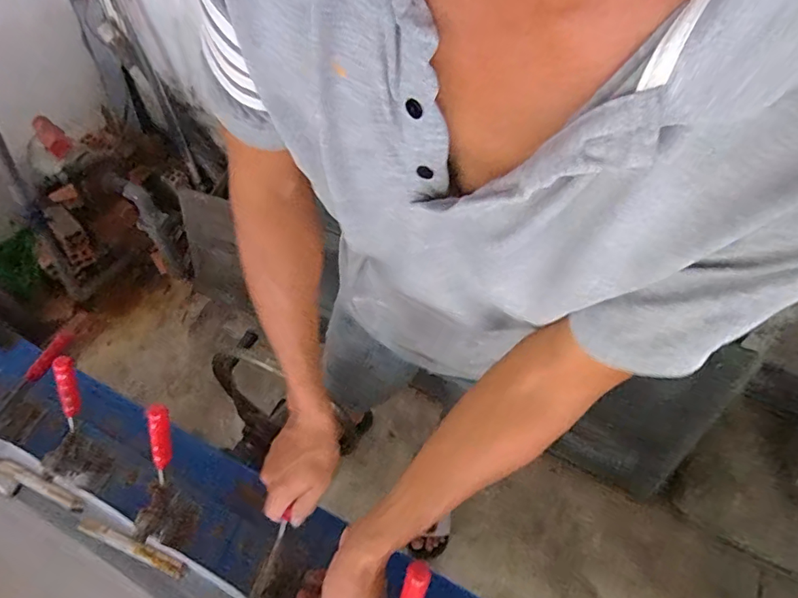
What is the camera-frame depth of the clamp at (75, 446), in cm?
57.4
